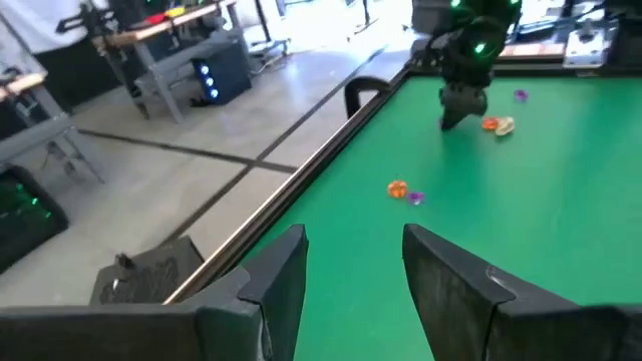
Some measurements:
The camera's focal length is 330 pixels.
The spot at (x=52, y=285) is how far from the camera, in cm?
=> ~157.2 cm.
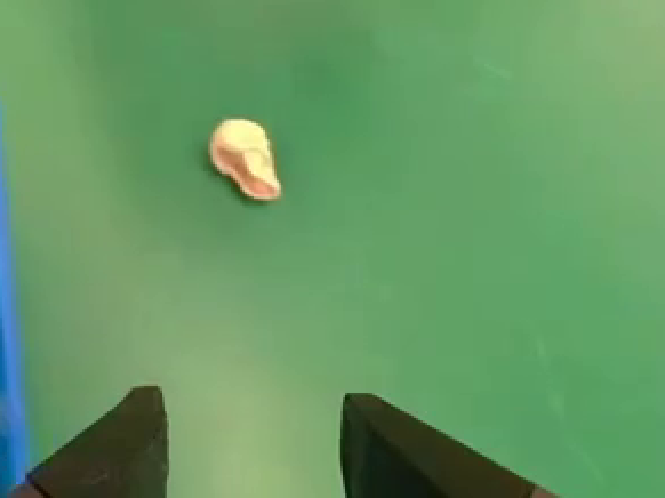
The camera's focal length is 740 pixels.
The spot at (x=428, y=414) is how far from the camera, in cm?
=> ~28.2 cm.
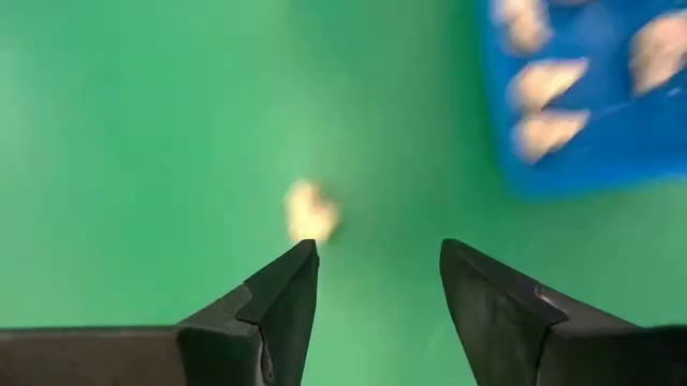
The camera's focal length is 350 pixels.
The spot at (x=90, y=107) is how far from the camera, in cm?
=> ~20.9 cm.
